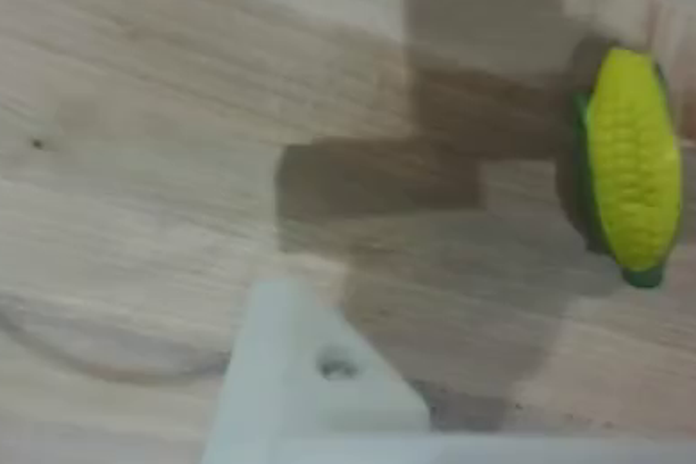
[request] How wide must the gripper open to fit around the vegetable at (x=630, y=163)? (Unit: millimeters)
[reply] 34 millimeters
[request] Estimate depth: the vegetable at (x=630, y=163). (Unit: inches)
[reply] 9.4 inches
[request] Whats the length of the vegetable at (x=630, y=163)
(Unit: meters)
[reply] 0.093 meters
